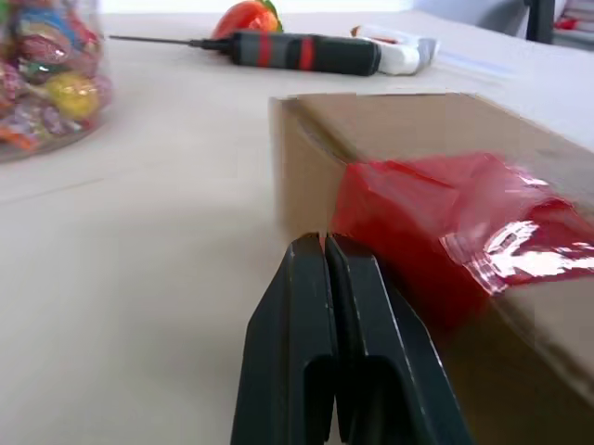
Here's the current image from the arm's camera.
The tape at <445, 232> is how far from the camera (centimeters)? No need to be exact. Write numbers in words. seven centimetres
How far is the spot at <368, 183> located from the spot at <53, 34> (centimeters)? No need to be exact. Write numbers in words. eighteen centimetres
The spot at <228, 42> from the tape at <445, 232>, distance (centimeters)? No need to be exact. Write numbers in words. thirty-three centimetres
Tell which is farther away: the spot at <327, 421> or the spot at <354, 238>. the spot at <354, 238>
How far does the spot at <354, 238> sit from the spot at <327, 421> (centimeters)? No need to be exact. Write numbers in words. four centimetres
Which is at less depth: the spot at <228, 42> or the spot at <53, 34>? the spot at <53, 34>
Quick one: depth of the spot at <368, 183> (centimeters)? No need to be exact. Write numbers in words. nine centimetres
Work out whether the spot at <445, 174> or the spot at <39, 146> is the more distant one. the spot at <39, 146>
